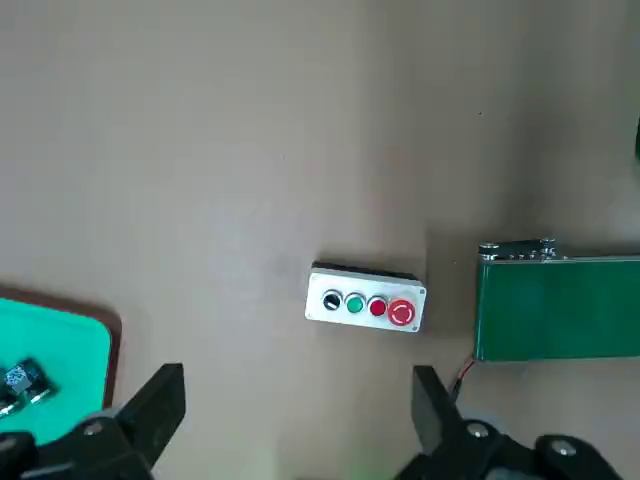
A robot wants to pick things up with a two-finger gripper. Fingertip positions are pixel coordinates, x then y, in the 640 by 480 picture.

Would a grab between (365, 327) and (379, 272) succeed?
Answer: Yes

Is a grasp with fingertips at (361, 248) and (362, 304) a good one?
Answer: No

